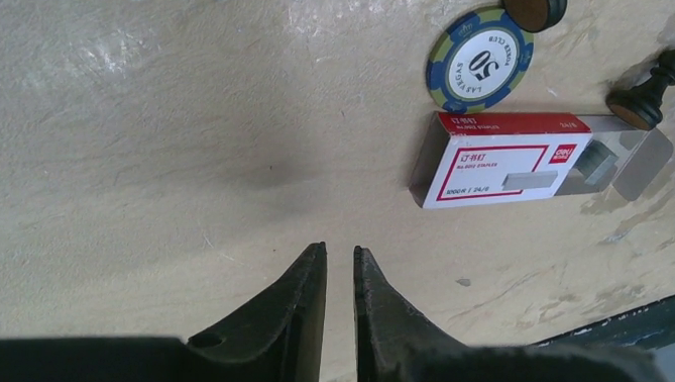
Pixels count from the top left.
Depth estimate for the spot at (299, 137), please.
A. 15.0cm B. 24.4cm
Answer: A
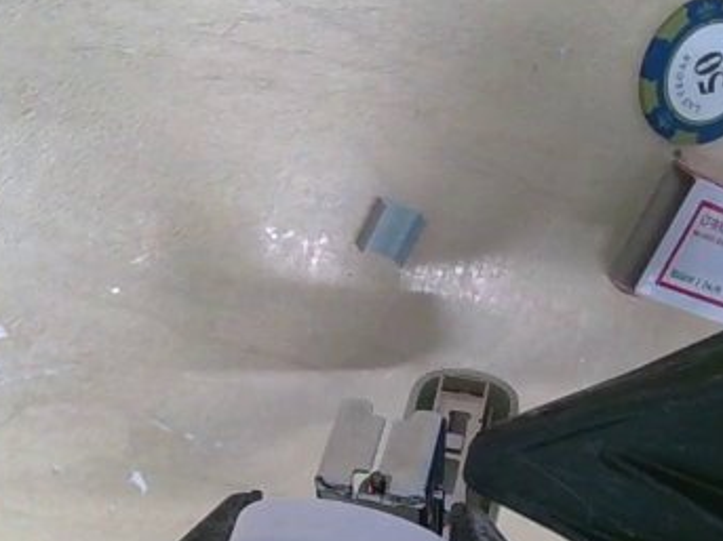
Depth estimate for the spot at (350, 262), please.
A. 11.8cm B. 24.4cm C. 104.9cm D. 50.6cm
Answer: B
